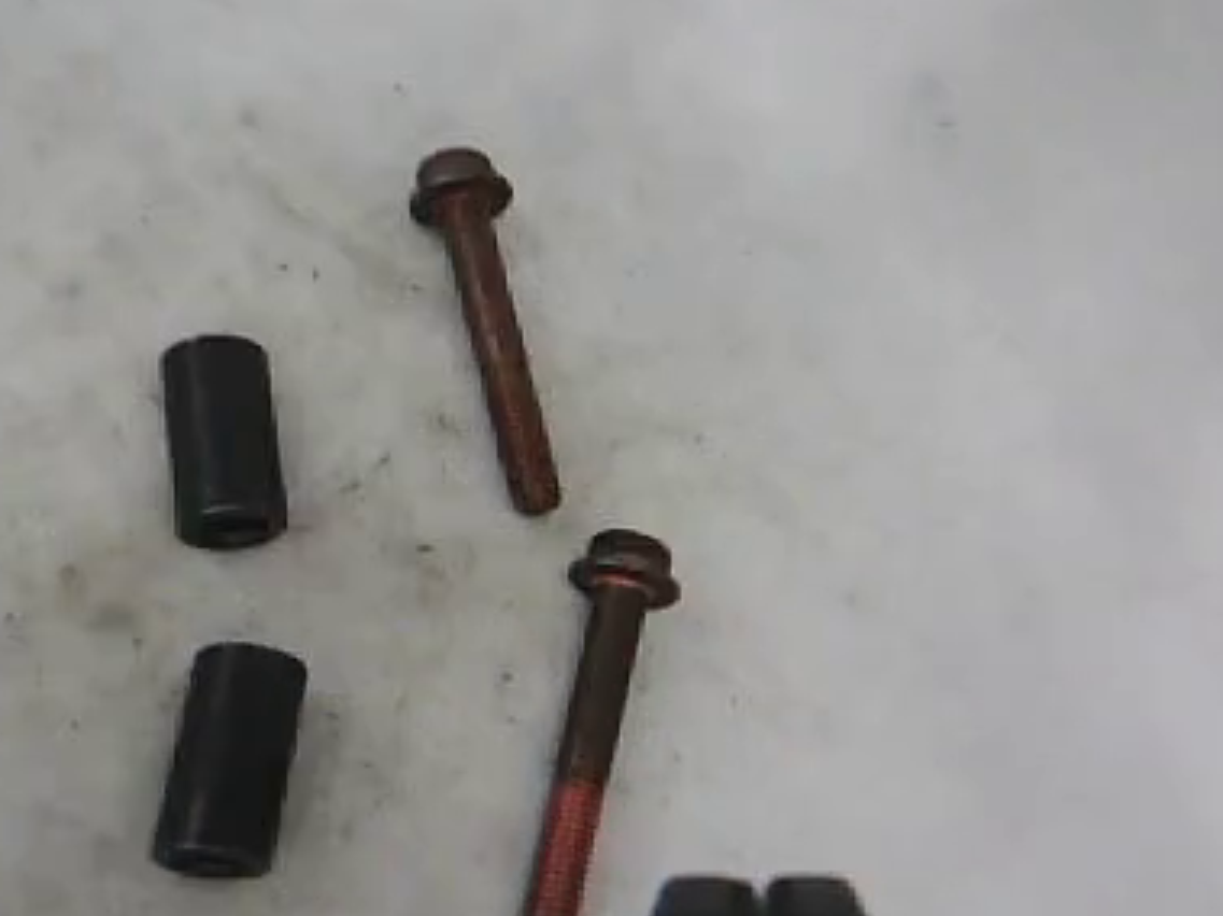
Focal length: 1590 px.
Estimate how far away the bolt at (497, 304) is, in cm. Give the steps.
Actual size ≈ 6.7 cm
Edges: (443, 149), (557, 472)
Size in pixels = √((557 − 443)² + (472 − 149)²) = 343 px
Distance = focal length × actual size ÷ size in pixels = 1590 × 6.7 ÷ 343 = 31.1 cm
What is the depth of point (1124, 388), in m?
0.362
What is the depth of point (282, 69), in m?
0.319
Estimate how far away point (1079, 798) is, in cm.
31.0
